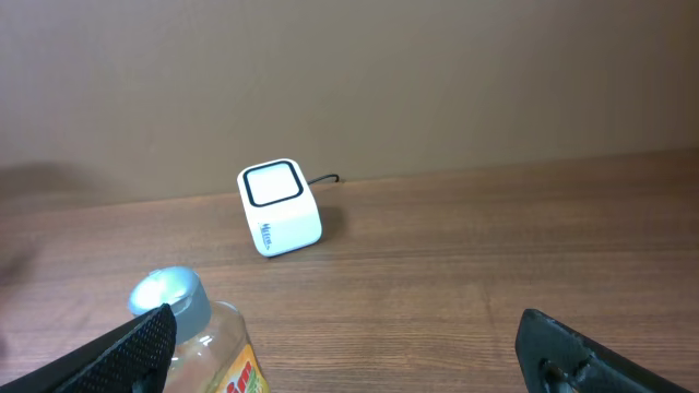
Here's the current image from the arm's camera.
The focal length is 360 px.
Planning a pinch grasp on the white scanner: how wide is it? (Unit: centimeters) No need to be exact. approx. 9 centimetres
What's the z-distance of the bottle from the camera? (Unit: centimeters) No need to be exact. approx. 17 centimetres
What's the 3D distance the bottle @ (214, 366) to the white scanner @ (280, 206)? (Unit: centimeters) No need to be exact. approx. 29 centimetres
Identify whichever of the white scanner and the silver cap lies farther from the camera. the white scanner
